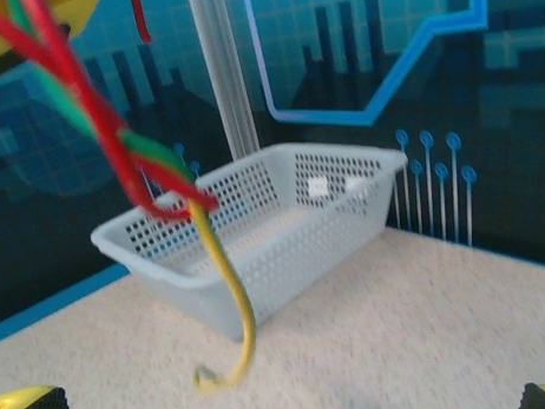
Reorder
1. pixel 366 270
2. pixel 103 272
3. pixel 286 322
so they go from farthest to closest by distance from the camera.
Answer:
pixel 103 272 > pixel 366 270 > pixel 286 322

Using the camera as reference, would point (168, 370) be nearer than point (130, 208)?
Yes

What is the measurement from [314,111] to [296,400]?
448 millimetres

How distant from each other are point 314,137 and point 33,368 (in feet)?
1.63

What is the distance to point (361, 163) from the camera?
64.5 centimetres

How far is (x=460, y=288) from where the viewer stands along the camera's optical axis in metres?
0.48

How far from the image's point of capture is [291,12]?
0.67 m

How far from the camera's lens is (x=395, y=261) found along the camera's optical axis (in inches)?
22.00

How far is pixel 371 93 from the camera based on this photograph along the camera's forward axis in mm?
611

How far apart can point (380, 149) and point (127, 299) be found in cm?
39.8

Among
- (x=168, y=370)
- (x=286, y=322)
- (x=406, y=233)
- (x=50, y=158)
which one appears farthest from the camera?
(x=50, y=158)

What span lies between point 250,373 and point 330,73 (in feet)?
1.38

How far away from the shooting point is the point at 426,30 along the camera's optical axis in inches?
20.34

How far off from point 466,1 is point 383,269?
29.9 cm

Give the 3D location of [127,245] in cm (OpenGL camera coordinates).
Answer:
(-18.8, -5.5, -60.6)

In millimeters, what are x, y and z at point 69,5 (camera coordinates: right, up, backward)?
(-54, 53, -129)

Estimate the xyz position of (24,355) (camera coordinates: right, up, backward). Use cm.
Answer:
(-30.1, -18.3, -55.3)

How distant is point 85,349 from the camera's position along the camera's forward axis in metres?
0.54

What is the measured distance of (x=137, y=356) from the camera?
1.639 feet

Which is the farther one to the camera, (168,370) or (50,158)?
(50,158)

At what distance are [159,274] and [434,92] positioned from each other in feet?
1.20

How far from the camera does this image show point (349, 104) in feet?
2.12

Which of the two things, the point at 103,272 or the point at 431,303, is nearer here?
the point at 431,303
